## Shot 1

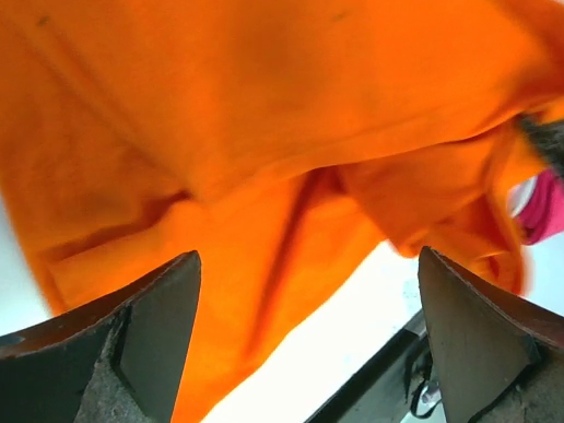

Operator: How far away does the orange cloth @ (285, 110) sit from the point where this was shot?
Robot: 152 millimetres
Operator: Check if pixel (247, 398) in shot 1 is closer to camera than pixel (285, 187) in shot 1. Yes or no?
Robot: No
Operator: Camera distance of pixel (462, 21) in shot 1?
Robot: 139 millimetres
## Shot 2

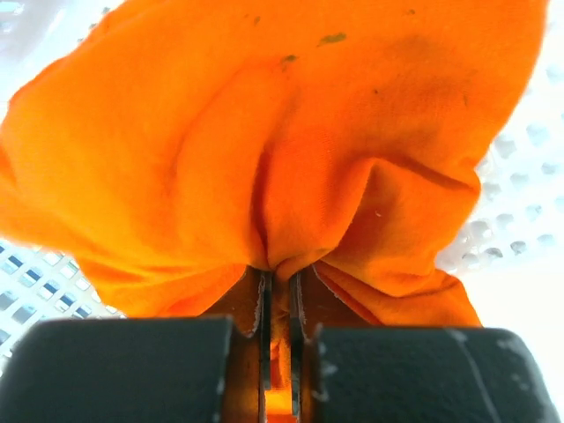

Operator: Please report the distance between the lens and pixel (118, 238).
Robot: 128 millimetres
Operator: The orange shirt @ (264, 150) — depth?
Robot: 116 millimetres
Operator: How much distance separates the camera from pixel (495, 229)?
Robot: 142 millimetres
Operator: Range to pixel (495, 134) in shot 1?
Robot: 158 millimetres
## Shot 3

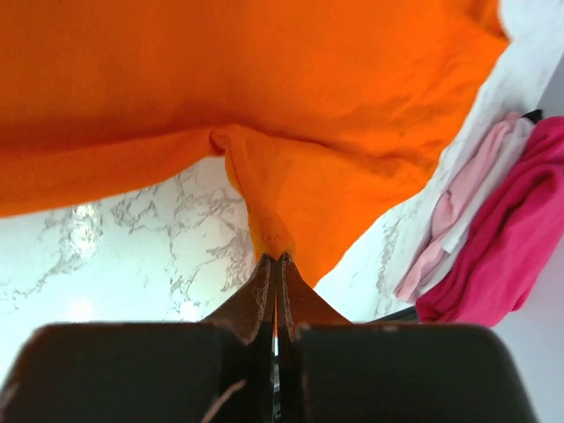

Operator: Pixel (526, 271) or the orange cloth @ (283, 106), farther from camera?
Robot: Pixel (526, 271)
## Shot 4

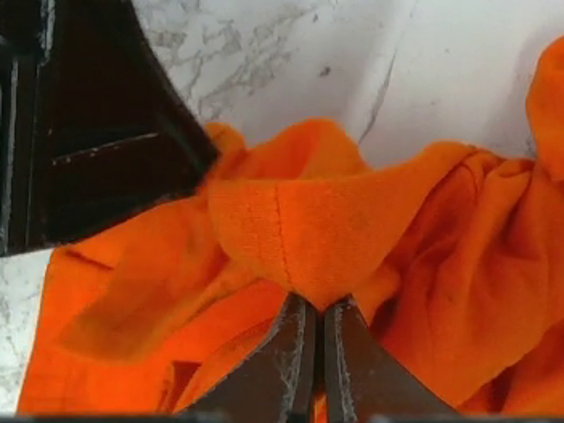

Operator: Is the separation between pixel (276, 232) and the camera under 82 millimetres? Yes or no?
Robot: No
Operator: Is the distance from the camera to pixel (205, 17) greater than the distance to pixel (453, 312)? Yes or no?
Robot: Yes
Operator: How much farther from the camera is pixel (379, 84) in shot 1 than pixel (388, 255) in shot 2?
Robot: 23 millimetres
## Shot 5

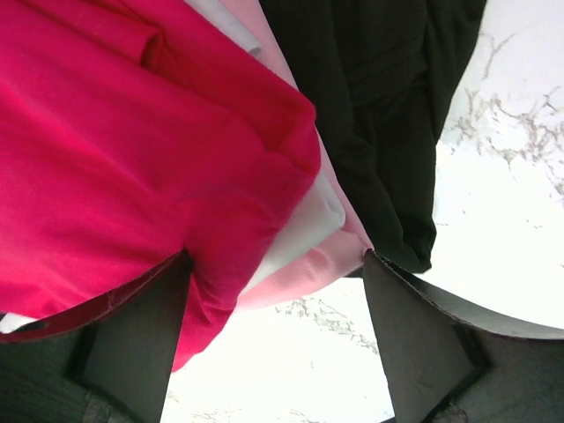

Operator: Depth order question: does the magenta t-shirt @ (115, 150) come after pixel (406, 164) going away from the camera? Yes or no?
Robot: No
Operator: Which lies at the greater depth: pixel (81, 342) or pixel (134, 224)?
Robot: Pixel (134, 224)
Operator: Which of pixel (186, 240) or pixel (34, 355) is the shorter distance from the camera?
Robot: Pixel (34, 355)
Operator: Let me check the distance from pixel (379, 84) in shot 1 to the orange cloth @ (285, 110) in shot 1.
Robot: 34 millimetres
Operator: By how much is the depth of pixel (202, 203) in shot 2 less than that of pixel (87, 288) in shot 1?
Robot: 36 millimetres
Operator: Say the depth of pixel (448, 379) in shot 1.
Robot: 114 millimetres
